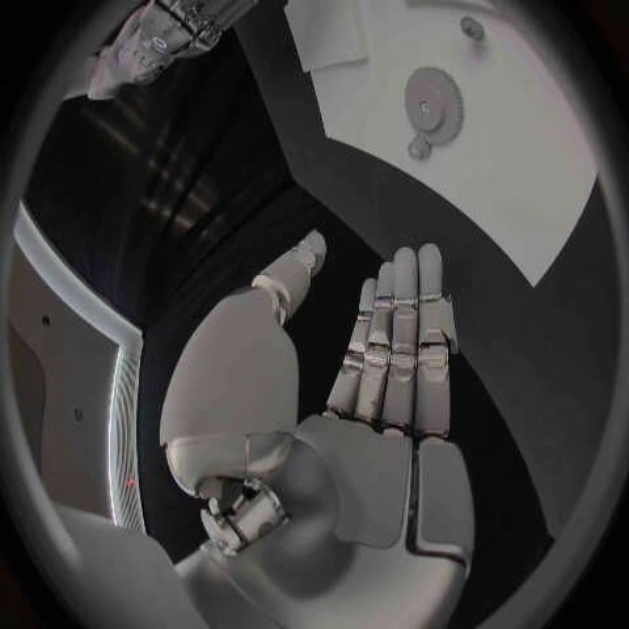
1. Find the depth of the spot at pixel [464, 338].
About 8.5 inches.
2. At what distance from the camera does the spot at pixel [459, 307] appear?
About 8.0 inches.
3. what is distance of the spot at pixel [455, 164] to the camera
About 4.3 inches.
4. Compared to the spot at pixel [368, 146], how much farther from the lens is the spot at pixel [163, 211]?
About 39.1 inches.
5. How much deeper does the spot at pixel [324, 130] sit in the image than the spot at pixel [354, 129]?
About 2.5 inches.
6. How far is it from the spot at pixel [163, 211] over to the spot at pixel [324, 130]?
About 70.1 inches.
